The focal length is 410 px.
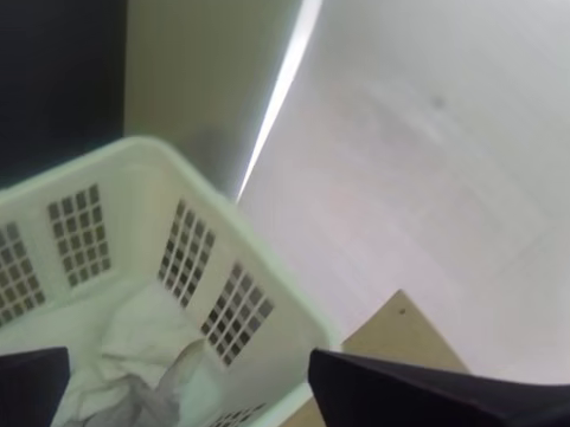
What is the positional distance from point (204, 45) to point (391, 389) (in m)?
0.88

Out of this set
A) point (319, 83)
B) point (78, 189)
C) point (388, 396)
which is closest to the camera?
point (388, 396)

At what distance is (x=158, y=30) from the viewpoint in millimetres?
925

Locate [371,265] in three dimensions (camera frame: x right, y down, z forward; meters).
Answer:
(0.159, 0.090, 0.729)

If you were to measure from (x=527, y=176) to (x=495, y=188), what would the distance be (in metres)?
0.06

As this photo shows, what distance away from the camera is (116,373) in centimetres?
52.0

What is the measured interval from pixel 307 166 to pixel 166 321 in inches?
14.85

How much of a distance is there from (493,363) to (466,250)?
0.20m

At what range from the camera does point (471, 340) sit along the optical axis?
618 mm

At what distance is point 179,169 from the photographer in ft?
1.75

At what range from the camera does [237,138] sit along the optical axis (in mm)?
877

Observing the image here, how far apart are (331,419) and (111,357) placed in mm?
539

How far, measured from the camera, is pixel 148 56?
1.00 m

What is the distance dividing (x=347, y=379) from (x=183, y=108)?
3.206 ft

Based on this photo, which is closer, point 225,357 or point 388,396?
point 388,396

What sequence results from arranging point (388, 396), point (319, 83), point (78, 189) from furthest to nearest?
point (319, 83) > point (78, 189) > point (388, 396)

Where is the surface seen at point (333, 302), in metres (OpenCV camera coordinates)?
(0.105, 0.180, 0.834)

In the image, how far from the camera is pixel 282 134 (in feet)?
2.56

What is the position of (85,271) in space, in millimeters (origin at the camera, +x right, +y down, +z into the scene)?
(-321, 92, 602)

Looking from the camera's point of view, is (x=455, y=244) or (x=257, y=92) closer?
(x=455, y=244)

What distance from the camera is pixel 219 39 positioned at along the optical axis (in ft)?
2.60

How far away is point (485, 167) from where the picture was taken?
0.52 meters
